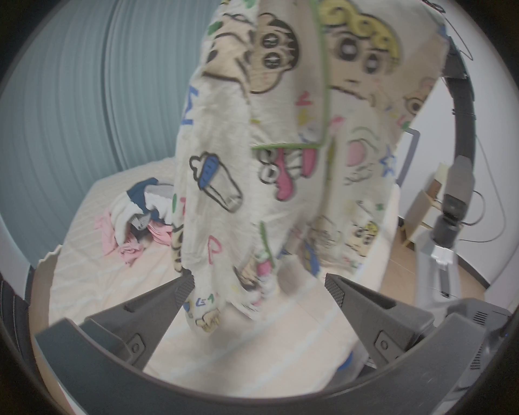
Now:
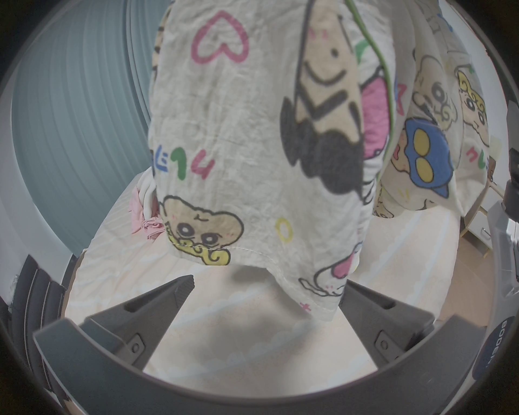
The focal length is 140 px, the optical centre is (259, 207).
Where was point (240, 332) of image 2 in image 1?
[218, 333]
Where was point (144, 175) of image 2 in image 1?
[118, 200]
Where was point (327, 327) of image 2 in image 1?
[277, 324]
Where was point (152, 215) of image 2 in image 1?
[126, 239]
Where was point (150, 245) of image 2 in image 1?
[128, 269]
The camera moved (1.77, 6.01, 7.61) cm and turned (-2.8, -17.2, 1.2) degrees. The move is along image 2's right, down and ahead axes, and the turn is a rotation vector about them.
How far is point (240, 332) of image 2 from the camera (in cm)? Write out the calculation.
In image 1: (218, 333)
Lens distortion: too large to triangulate
Depth by eye: about 13.9 cm
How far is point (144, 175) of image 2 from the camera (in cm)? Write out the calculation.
In image 1: (118, 200)
Lens distortion: too large to triangulate
Depth by eye: about 31.5 cm
